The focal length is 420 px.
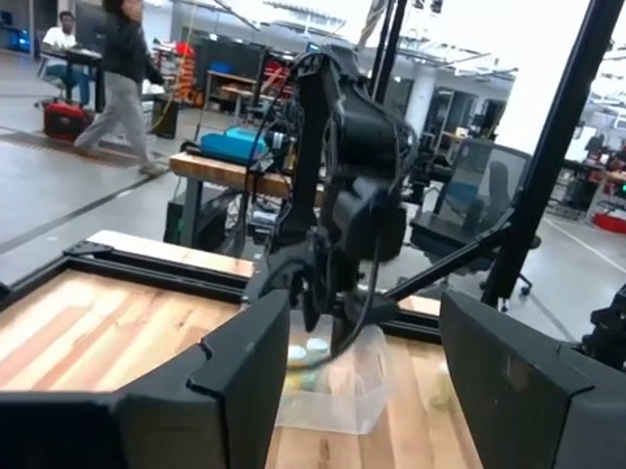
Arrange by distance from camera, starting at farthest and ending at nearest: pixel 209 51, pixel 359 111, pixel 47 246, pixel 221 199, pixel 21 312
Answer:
pixel 209 51 > pixel 47 246 > pixel 221 199 > pixel 21 312 > pixel 359 111

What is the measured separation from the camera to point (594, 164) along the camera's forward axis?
4955 mm

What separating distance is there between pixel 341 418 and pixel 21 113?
240.18 inches

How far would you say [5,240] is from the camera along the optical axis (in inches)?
100.39

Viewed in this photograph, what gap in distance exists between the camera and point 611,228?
5.280 m

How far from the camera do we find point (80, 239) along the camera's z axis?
2752 millimetres

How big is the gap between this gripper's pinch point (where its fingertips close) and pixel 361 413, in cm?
43.2

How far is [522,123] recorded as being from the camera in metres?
4.215

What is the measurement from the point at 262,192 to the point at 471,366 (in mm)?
1646

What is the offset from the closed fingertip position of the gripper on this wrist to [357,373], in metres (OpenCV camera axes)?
(0.051, 0.182, 0.502)

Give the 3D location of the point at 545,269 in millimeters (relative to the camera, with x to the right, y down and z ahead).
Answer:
(2193, 324, 3846)

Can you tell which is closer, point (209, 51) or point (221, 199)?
point (221, 199)

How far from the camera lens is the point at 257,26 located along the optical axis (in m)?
4.888

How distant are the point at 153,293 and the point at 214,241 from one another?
1.618m

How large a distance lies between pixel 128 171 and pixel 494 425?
4724 mm

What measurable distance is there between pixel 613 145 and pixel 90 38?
20.326 ft

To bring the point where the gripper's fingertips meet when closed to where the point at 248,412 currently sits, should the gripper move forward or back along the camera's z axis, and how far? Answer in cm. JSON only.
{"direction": "back", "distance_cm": 4.0}

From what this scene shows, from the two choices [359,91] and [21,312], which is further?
[21,312]

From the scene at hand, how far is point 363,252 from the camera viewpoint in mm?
442

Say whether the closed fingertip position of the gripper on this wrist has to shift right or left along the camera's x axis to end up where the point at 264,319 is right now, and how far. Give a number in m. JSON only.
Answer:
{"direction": "left", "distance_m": 0.025}

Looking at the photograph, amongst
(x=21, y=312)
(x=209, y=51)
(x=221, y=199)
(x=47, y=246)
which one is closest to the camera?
(x=21, y=312)

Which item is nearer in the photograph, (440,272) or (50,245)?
(440,272)

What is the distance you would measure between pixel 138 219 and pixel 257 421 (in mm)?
3418

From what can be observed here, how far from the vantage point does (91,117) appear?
484.3 centimetres

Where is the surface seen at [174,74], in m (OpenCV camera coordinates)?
(-1.641, -1.898, 5.097)

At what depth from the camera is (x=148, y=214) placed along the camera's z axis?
3.363 metres

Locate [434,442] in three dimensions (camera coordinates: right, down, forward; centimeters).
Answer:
(15.1, 25.7, 51.1)
